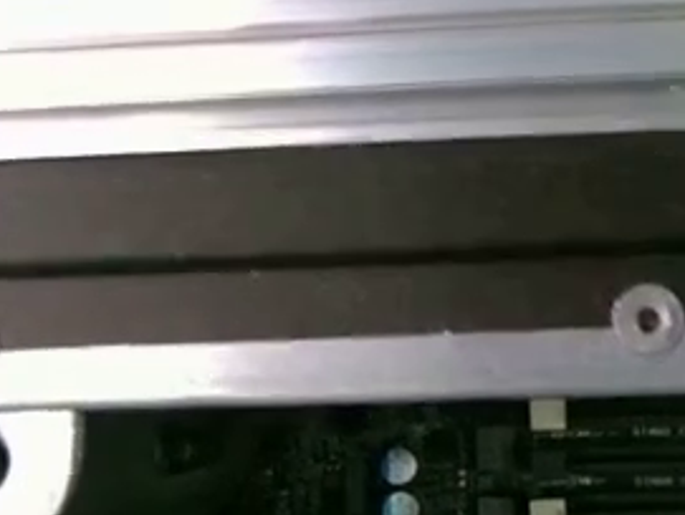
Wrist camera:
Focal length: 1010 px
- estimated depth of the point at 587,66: 0.252 metres
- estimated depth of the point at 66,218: 0.076 metres
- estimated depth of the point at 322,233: 0.073 metres
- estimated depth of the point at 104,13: 0.271 metres
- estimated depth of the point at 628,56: 0.251 metres
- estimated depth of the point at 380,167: 0.072 metres
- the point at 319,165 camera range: 0.073 metres
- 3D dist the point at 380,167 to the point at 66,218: 0.023 metres
